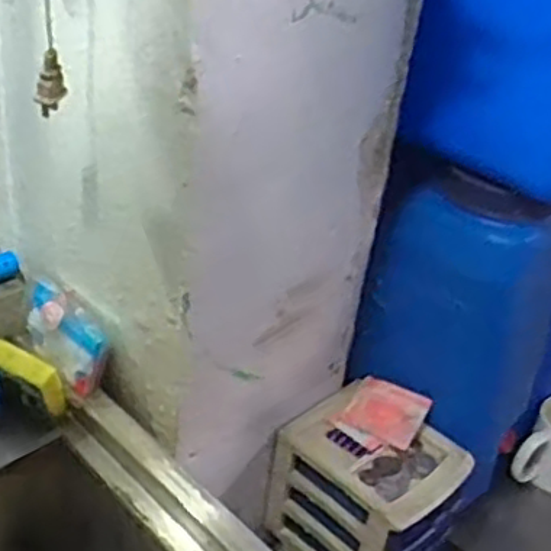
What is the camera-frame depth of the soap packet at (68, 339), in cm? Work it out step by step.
Edges: (28, 289), (102, 378)
Physical size across the line of sight ≈ 10.7 cm
Size in the image = √((102 − 28)² + (378 − 289)²) = 116 px
Focal length ≈ 830 px
Distance = focal length × physical size / size in the image = 830 × 10.7 / 116 = 76.6 cm
